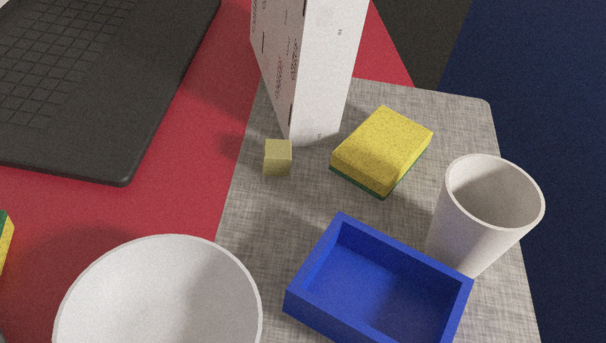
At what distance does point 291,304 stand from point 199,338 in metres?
0.074

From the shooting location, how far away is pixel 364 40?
679mm

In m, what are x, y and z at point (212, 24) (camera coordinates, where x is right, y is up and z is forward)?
(-0.120, 0.195, 0.660)

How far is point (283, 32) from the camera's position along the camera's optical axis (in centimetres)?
48.1

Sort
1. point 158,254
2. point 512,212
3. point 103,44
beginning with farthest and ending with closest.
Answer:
point 103,44 > point 512,212 > point 158,254

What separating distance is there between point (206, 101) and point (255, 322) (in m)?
0.283

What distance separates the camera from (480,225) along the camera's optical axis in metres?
0.367

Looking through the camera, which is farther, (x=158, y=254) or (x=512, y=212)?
(x=512, y=212)

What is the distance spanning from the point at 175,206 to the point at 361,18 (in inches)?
9.28

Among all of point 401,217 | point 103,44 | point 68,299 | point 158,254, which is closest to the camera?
point 68,299

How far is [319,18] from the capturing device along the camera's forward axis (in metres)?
0.414

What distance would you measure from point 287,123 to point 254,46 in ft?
0.541

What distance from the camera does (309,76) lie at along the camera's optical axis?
0.457m

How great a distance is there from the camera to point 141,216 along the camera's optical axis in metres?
0.446

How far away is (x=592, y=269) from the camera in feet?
2.358

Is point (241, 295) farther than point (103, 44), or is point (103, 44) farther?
point (103, 44)

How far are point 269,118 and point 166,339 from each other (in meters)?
0.266

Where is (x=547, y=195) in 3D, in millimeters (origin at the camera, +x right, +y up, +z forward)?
(395, -39, 804)

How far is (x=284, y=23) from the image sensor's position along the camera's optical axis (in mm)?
475

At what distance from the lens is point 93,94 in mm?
526

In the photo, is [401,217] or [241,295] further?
[401,217]

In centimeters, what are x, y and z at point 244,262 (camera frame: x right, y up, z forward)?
(-5.0, -7.8, 42.6)

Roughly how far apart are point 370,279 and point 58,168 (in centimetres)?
29.9
